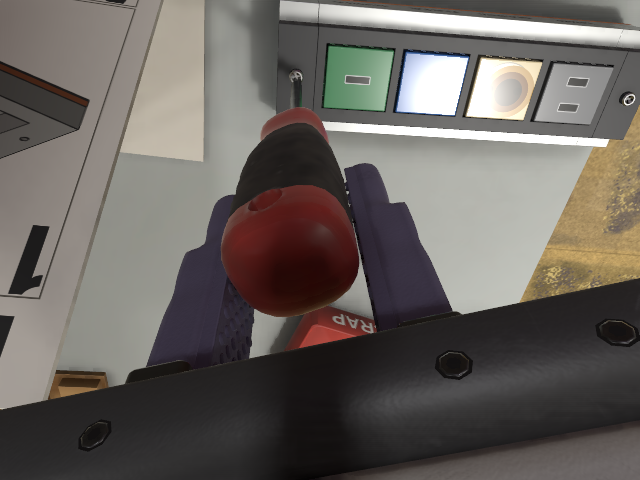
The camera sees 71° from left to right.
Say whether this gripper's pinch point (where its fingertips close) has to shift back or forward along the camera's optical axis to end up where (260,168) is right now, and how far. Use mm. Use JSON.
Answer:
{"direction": "back", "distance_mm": 27}

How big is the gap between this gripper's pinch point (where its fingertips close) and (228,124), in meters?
0.22

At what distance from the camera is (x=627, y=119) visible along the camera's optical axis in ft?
1.02

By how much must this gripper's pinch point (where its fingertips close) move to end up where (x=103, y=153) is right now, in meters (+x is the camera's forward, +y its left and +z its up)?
(0.007, 0.070, 0.019)

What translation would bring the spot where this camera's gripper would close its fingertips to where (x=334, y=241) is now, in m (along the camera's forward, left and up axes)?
(-0.052, -0.010, -0.012)

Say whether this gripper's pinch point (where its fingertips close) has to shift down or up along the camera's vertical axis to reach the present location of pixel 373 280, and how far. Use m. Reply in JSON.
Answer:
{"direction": "down", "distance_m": 0.020}

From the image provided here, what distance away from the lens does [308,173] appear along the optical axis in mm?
114

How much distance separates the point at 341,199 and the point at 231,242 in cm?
3.0

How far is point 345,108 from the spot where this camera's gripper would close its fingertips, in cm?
16.3

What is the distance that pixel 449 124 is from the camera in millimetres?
307

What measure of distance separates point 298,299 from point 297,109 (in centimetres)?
9.4

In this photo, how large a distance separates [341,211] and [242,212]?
0.076 ft

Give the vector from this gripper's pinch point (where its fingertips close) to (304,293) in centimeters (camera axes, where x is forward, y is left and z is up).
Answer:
(-4.9, -0.3, -2.4)

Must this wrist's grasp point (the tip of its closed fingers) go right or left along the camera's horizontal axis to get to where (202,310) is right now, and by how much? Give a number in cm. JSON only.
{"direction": "left", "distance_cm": 2.0}

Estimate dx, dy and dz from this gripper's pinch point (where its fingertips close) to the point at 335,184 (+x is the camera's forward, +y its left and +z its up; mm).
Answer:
(-34, -11, 3)

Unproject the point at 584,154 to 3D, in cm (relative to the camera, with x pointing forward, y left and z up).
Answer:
(37.8, -22.3, 7.2)

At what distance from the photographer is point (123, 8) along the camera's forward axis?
0.629 feet

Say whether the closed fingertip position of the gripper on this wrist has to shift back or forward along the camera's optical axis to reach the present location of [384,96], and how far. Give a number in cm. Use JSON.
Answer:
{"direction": "forward", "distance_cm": 13.9}

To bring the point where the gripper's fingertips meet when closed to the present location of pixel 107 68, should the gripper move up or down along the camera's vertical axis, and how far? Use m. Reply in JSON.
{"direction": "up", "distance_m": 0.055}

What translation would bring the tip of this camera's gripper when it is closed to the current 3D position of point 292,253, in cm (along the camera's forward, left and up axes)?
(-5.4, 0.0, -1.5)
